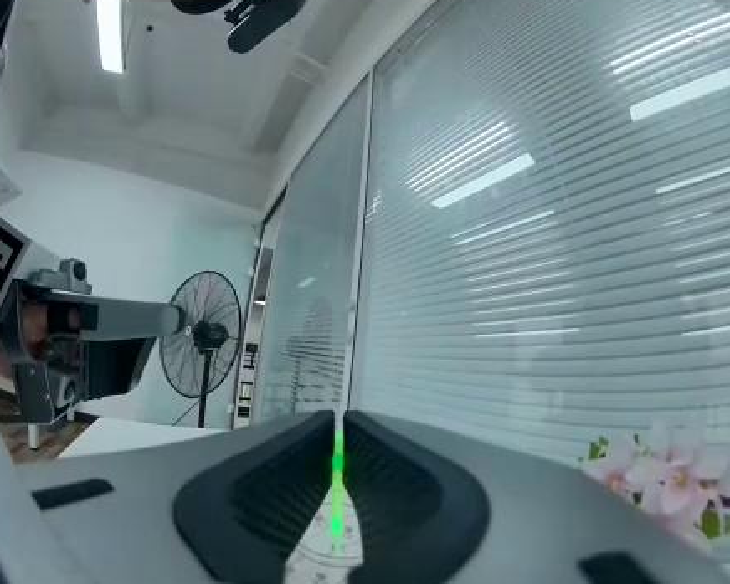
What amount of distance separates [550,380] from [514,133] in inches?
18.14

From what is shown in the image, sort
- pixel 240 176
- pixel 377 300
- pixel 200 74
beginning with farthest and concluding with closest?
pixel 240 176, pixel 200 74, pixel 377 300

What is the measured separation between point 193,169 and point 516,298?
3.165m

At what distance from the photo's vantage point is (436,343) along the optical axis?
0.514 metres

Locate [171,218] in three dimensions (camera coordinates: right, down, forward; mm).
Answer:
(-1931, -759, 2067)

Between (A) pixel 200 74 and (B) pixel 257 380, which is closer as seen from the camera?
(B) pixel 257 380

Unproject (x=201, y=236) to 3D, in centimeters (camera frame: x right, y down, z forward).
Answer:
(-164.4, -57.2, 222.3)

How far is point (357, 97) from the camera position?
3.627 feet

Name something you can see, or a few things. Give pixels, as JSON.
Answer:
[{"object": "green stick", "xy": [335, 474]}]

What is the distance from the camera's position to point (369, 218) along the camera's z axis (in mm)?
797

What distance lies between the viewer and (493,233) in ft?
1.492

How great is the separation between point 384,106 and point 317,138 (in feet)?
2.433

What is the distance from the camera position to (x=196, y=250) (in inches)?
85.50

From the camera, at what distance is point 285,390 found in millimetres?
1091

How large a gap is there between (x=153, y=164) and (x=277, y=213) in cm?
157.3

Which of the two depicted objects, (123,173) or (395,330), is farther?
(123,173)

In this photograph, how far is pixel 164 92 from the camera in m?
1.815

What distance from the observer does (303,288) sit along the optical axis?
3.693ft
